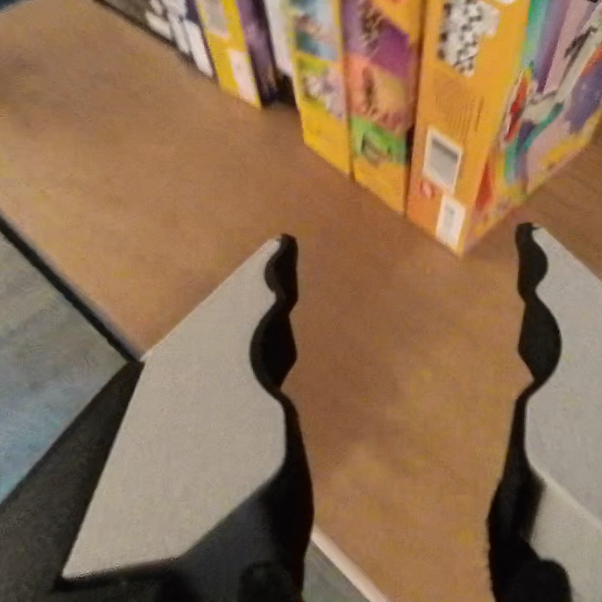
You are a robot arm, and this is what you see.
**Question:** distance camera the spot at pixel [585, 15]
(Unit: cm) Tell me briefly.
**Answer:** Approximately 20.3 centimetres.

**Question:** Under 50 centimetres from the camera, the spot at pixel [447, 428]? Reply YES or NO.
**Answer:** YES

**Question:** What distance is there between the spot at pixel [337, 19] and the orange box @ [486, 71]? (Unit: cm) Tell me briefly.
**Answer:** Looks like 8.9 centimetres.

**Question:** The orange box @ [486, 71] or the spot at pixel [337, 19]: which one is farther away from the camera? Tell me briefly.
**Answer:** The spot at pixel [337, 19], I'd say.

**Question:** Tell me the distance from the viewpoint to the spot at pixel [155, 434]. (Unit: cm) Tell me briefly.
**Answer:** Roughly 8.5 centimetres.

**Question:** Need to know the nearer one: the spot at pixel [318, 167] or the spot at pixel [325, 516]. Answer in a sentence.
**Answer:** That would be the spot at pixel [325, 516].

**Question:** what depth is the spot at pixel [439, 423] at
(Unit: cm) Tell me briefly.
**Answer:** 25.9 centimetres or so.

